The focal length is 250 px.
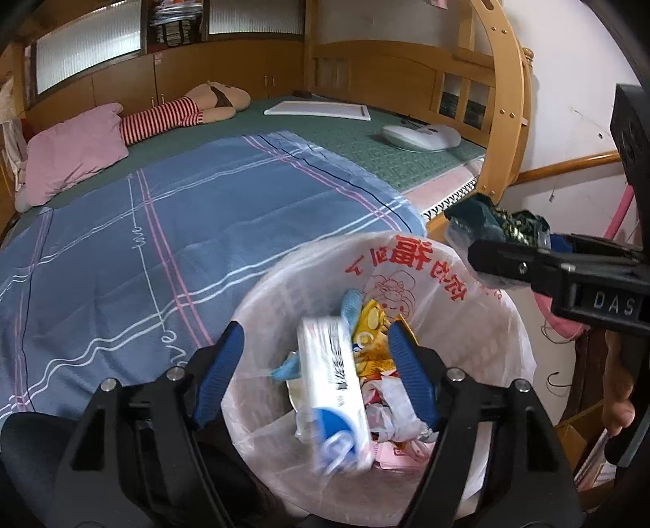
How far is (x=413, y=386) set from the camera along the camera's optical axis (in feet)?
0.270

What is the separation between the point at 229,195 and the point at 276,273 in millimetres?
276

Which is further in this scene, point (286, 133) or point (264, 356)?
point (286, 133)

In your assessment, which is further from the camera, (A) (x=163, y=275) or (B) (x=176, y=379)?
(A) (x=163, y=275)

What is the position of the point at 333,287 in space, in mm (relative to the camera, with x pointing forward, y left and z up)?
(290, -21, -31)

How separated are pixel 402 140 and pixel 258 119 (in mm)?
643

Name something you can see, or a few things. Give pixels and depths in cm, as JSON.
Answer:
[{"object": "yellow packet", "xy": [372, 324], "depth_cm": 32.4}, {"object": "trash bin", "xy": [499, 353], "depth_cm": 18.9}]

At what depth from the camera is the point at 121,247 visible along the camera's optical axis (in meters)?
0.332

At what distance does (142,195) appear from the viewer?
460 millimetres

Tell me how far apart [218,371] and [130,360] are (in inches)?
8.42

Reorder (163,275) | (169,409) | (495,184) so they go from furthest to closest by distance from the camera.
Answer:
(495,184) → (163,275) → (169,409)

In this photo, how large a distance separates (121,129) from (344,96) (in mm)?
1329

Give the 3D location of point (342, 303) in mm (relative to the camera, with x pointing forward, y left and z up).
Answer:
(313, -35, -53)

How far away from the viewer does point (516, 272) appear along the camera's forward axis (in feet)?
0.309

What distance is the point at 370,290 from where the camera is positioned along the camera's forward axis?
31.8 cm

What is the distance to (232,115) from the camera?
3.289 feet

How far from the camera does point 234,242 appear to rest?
13.58 inches

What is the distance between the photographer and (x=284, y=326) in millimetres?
269
